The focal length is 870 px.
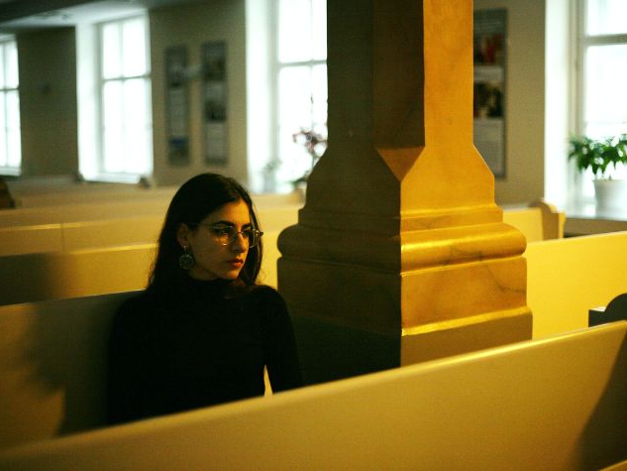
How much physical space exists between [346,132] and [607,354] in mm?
818

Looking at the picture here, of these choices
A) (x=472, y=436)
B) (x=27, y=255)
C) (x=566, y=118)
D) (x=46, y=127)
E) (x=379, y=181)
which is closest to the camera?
(x=472, y=436)

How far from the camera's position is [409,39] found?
2.04 m

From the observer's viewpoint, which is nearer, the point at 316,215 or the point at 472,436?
the point at 472,436

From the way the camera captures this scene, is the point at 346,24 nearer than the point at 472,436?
No

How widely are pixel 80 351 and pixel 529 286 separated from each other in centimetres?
153

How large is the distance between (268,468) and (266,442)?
34 millimetres

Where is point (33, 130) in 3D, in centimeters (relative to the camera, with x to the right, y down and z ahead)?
(-417, -156, 1294)

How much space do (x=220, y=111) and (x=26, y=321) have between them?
302 inches

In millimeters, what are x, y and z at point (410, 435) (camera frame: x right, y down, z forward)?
(146, 300, 1305)

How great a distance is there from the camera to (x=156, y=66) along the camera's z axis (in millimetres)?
10161

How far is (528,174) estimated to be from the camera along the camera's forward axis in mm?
6491

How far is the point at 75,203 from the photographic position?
5.17 m

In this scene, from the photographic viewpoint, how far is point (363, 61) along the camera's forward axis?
2.02 m

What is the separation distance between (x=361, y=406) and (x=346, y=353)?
0.84 meters

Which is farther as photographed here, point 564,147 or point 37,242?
point 564,147

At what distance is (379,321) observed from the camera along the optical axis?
1.98 metres

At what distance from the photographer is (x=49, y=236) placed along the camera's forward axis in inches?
137

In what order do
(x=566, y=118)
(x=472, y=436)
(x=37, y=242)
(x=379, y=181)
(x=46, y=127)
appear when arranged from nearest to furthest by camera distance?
(x=472, y=436) → (x=379, y=181) → (x=37, y=242) → (x=566, y=118) → (x=46, y=127)

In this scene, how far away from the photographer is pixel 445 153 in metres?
2.09

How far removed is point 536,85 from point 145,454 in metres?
5.82

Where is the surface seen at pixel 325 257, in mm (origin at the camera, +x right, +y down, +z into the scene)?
(29, 54, 2141)

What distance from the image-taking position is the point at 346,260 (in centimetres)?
207
